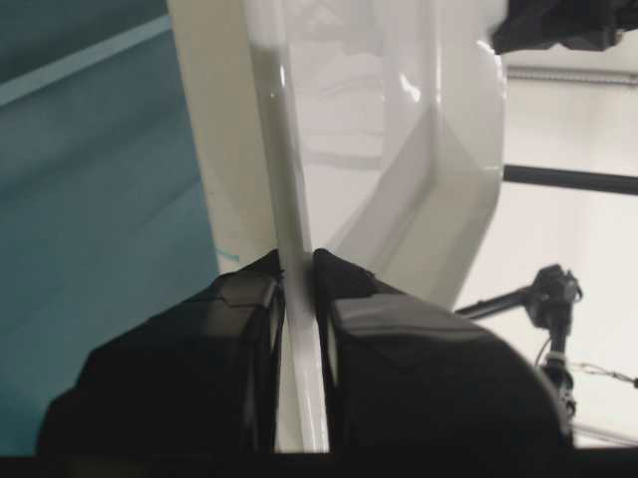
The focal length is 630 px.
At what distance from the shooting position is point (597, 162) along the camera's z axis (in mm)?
1226

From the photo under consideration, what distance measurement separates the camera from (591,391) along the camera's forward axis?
149.0 centimetres

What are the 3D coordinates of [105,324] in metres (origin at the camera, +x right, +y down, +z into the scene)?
(-0.161, 0.071, 0.503)

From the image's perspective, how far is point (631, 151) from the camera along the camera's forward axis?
1.19 meters

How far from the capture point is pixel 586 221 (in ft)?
4.20

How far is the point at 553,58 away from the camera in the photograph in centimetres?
117.8

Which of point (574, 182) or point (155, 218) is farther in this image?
point (574, 182)

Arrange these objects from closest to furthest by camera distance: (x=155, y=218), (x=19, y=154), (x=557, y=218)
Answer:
1. (x=19, y=154)
2. (x=155, y=218)
3. (x=557, y=218)

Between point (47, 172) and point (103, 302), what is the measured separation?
121 millimetres

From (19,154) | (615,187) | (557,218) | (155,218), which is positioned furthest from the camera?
(557,218)

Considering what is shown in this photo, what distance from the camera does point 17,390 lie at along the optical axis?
1.401ft

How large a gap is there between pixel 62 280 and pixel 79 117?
117 millimetres

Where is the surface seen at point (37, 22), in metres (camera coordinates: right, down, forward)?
(-0.171, -0.135, 0.400)

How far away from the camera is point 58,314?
17.86 inches

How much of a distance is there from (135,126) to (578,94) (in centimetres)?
95.4

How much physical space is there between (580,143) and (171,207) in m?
0.93

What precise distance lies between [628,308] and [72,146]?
4.072ft

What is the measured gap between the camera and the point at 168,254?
57.6 cm

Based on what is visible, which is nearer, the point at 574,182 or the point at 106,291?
the point at 106,291

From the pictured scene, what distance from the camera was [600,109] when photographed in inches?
46.40

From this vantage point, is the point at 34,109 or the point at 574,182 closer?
the point at 34,109

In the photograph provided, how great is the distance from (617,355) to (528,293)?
658 mm

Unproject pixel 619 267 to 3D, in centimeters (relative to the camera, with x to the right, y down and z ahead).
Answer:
(64.0, 6.6, 129.6)
